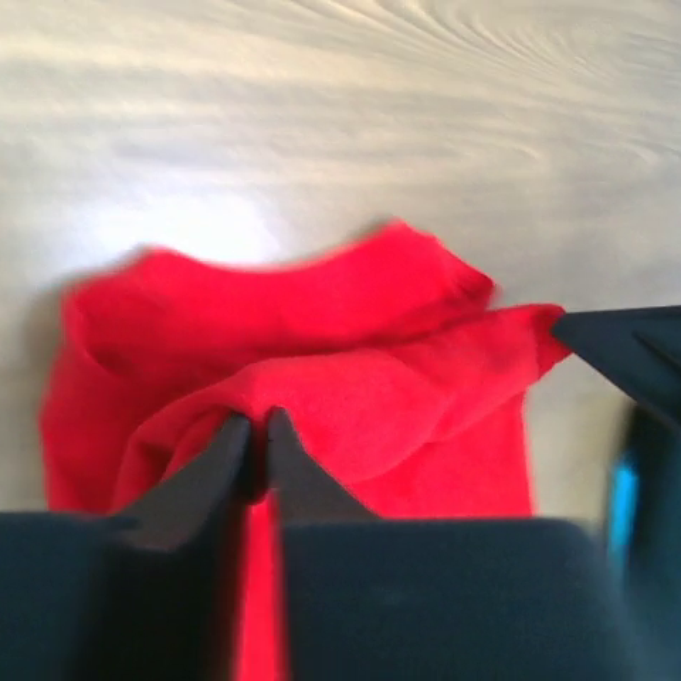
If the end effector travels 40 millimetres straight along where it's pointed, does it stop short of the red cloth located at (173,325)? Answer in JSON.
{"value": true}
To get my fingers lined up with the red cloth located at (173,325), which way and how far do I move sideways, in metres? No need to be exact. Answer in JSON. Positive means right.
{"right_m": -0.03}
